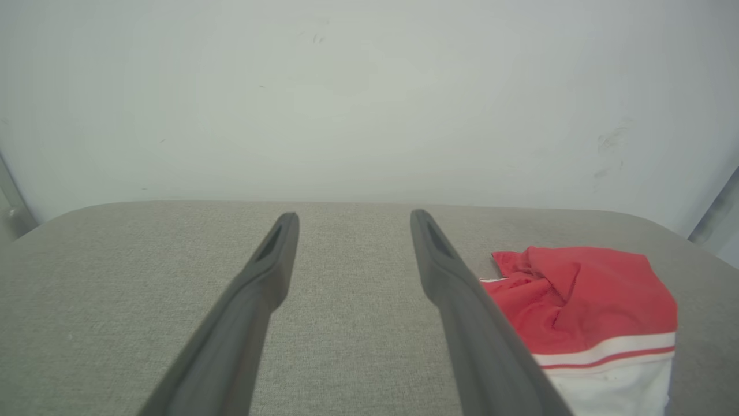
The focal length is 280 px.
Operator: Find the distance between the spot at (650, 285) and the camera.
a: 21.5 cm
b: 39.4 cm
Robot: a
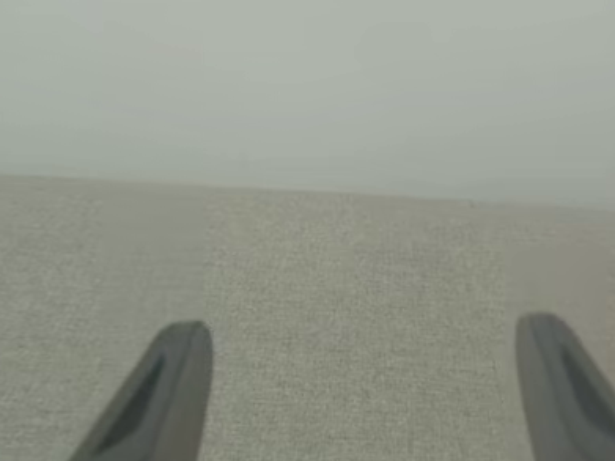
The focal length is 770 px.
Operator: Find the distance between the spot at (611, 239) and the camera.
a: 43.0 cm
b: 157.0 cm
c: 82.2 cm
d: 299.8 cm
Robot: a
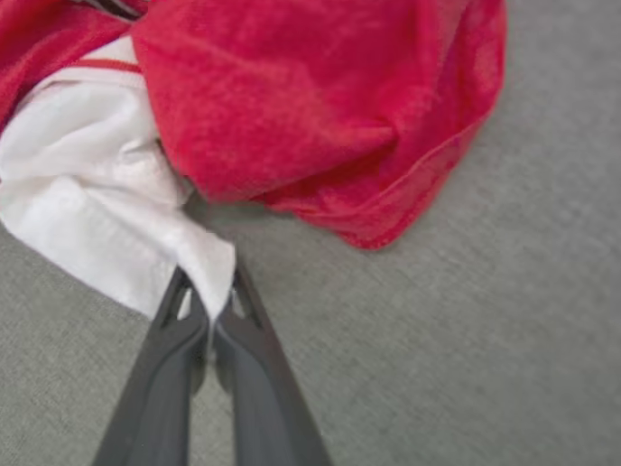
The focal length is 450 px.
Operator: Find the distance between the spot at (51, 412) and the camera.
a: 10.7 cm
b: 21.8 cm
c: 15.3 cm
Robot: c
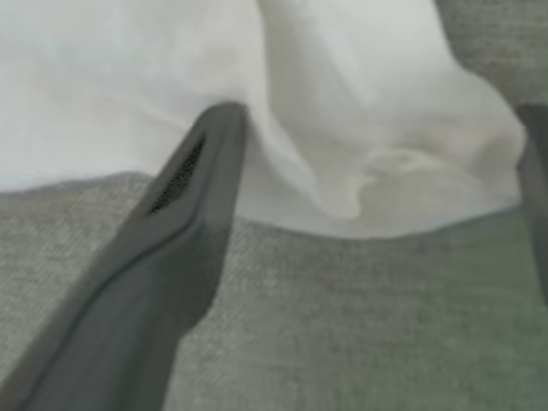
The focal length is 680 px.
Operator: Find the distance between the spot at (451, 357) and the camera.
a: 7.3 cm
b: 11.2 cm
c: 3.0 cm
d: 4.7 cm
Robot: b
